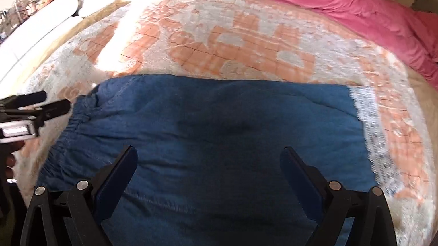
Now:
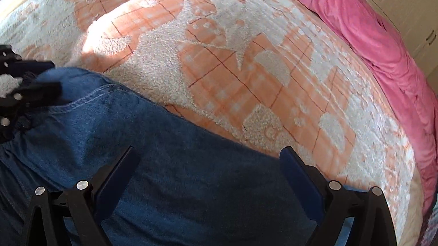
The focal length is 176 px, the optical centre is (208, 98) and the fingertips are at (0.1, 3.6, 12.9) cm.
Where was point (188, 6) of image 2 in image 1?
[163, 29]
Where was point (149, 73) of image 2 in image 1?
[156, 67]
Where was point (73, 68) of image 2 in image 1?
[108, 80]
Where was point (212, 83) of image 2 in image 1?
[194, 60]
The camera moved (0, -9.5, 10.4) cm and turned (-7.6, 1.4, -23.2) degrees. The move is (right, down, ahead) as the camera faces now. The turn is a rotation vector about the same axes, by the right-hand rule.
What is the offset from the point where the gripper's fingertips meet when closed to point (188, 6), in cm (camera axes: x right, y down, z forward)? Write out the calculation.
Same point in image 1: (163, 29)
Lens distortion: large, but it mostly cancels out here
Without the rotation = (163, 29) rotated by (7.6, -1.4, 23.2) degrees = (193, -14)
Disparity in y = -14 - 6 = -20 px
Pixels from centre = -14 - 98 = -112 px
Depth = (focal length × move down - pixels from centre × move ahead) / disparity = (176 × (-9.5) - (-112) × 10.4) / (-20) = (-1672 - (-1164.8)) / (-20) = -507.2 / (-20) = 25.4 cm
Right of the camera ≈ -3.3 cm
Down from the camera ≈ -14.8 cm
Offset = (right, down, depth) - fingertips = (-3.3, -14.8, 25.4) - (0.1, 3.6, 12.9) = (-3.4, -18.4, 12.5) cm
Would the fingertips close on that exact spot? no
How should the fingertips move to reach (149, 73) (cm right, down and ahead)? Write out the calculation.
Same point in image 1: (156, 67)
Lens distortion: small
Without the rotation = (156, 67) rotated by (7.6, -1.4, 23.2) degrees = (171, 22)
Disparity in y = 22 - 73 = -51 px
Pixels from centre = 22 - 98 = -76 px
Depth = (focal length × move down - pixels from centre × move ahead) / disparity = (176 × (-9.5) - (-76) × 10.4) / (-51) = (-1672 - (-790.4)) / (-51) = -881.6 / (-51) = 17.3 cm
Right of the camera ≈ -6.1 cm
Down from the camera ≈ -2.6 cm
Offset = (right, down, depth) - fingertips = (-6.1, -2.6, 17.3) - (0.1, 3.6, 12.9) = (-6.2, -6.2, 4.4) cm
Would the fingertips close on that exact spot? no
